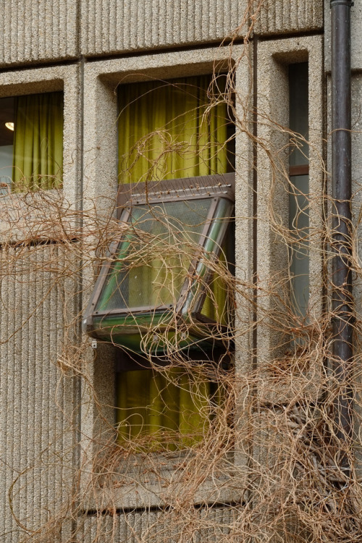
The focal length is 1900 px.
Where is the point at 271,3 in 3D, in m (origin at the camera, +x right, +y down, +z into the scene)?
(0.56, -1.67, 11.87)

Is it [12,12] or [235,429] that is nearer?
[235,429]

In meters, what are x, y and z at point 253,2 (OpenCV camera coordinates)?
(0.45, -1.67, 11.80)

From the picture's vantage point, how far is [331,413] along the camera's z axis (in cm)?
1077

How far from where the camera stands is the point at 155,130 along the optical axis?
12563mm

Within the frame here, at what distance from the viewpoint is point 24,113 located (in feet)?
43.5

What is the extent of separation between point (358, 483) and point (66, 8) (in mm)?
4201

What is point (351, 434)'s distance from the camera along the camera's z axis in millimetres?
10763

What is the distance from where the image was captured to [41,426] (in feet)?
39.6

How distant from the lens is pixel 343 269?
1099cm

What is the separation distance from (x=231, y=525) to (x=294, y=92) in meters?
3.15

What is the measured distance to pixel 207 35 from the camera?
1211 centimetres

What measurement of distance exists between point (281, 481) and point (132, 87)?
3698mm

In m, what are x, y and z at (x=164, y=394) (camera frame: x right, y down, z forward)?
(-0.10, 0.79, 12.19)

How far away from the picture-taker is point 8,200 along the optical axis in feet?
41.5

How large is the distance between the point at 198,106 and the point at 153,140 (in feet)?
1.26

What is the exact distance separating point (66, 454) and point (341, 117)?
2727 mm

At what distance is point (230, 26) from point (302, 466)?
3.07 meters

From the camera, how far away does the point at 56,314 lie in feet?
40.1
